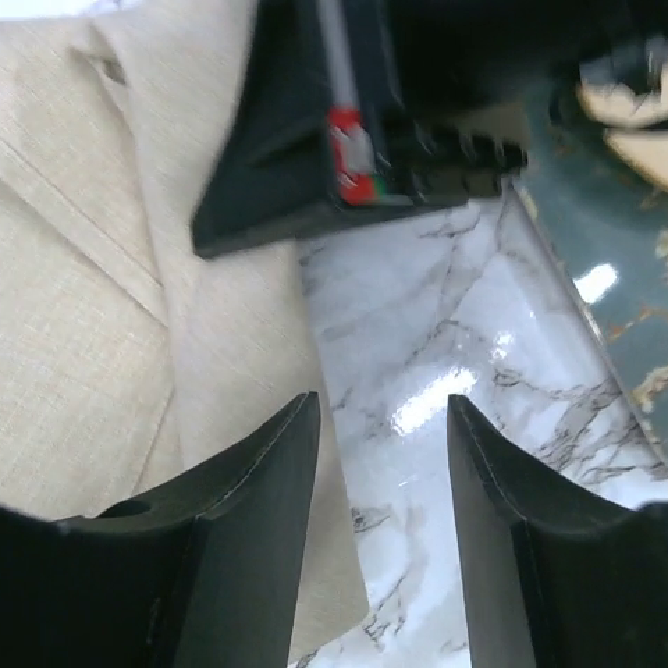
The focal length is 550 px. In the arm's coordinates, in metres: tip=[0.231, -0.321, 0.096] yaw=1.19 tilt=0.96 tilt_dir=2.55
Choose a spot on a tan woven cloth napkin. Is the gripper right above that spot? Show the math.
Tan woven cloth napkin: pixel (118, 355)
Where the gripper would land: (335, 397)
Offset right in the picture ≈ -0.081 m
Offset up in the picture ≈ 0.016 m
Picture right, in the arm's axes = (cos(yaw), sin(yaw)) = (cos(1.19), sin(1.19)) = (0.372, 0.928)
Picture up, in the arm's axes = (-sin(yaw), cos(yaw)) = (-0.928, 0.372)
Move = offset right · picture right + offset up · picture up = -0.081 · (0.372, 0.928) + 0.016 · (-0.928, 0.372) = (-0.045, -0.069) m
New position = tip + move = (0.231, -0.321) + (-0.045, -0.069) = (0.186, -0.390) m
Length of the move = √((-0.045)² + (-0.069)²) = 0.082 m
Lined up (within 0.02 m)? 0.082 ≥ 0.02, so no
